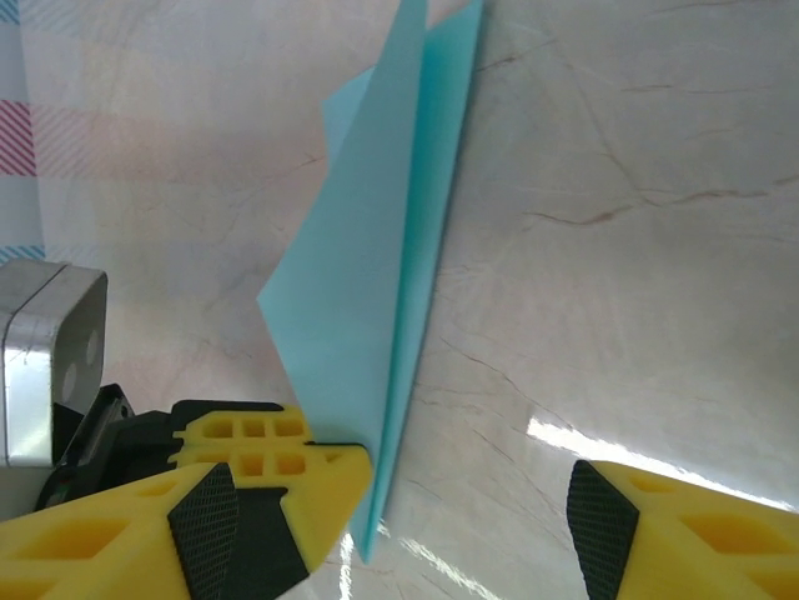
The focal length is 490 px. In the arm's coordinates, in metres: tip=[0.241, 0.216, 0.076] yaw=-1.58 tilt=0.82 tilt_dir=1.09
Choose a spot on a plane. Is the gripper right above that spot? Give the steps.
Plane: at (375, 276)
Going straight down, the gripper lands at: (563, 400)
Gap right in the image ≈ -0.052 m
Gap up in the image ≈ 0.035 m
Image right, in the arm's axes = (cos(yaw), sin(yaw)) = (cos(-1.58), sin(-1.58)) = (-0.009, -1.000)
Image up, in the arm's axes = (-sin(yaw), cos(yaw)) = (1.000, -0.009)
Move = gap right × image right + gap up × image up = -0.052 × (-0.009, -1.000) + 0.035 × (1.000, -0.009) = (0.035, 0.052) m
Goal = tip + move = (0.241, 0.216) + (0.035, 0.052) = (0.276, 0.268) m
Distance to move = √(0.035² + 0.052²) = 0.063 m
Lined up (within 0.02 m)? 0.063 ≥ 0.02, so no
